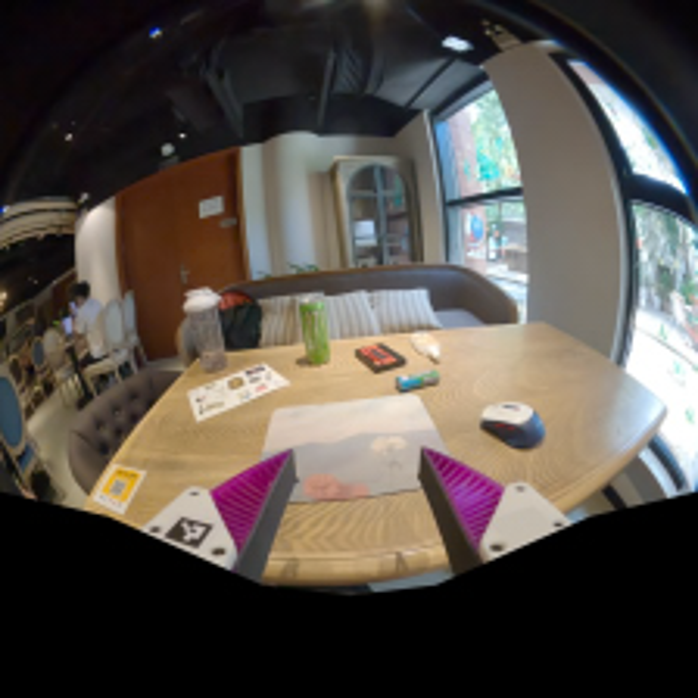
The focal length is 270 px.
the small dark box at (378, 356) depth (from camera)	24.4in
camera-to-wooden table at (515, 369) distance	20.7in
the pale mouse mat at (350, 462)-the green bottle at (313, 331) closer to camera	The pale mouse mat
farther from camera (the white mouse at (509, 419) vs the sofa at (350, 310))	The sofa
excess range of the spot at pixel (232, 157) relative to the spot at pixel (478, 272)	38.6in
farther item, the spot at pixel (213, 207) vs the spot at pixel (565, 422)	The spot at pixel (213, 207)
